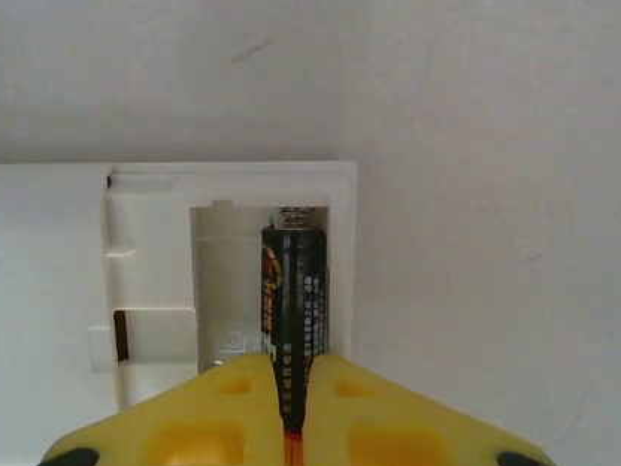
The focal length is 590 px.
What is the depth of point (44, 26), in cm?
9.5
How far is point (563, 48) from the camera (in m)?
0.097
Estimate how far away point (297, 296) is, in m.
0.088
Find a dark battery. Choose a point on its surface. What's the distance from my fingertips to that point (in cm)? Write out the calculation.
Where the fingertips would meet: pixel (296, 386), depth ≈ 9.4 cm
Dark battery: pixel (293, 247), depth ≈ 8.8 cm
Forward = object depth - fingertip depth = 8.8 - 9.4 = -0.6 cm
Right of the fingertips ≈ -0.1 cm
Down from the fingertips ≈ -2.3 cm
Distance = sqrt(forward^2 + right^2 + down^2) = sqrt((-0.6)^2 + (-0.1)^2 + (-2.3)^2) = 2.4 cm
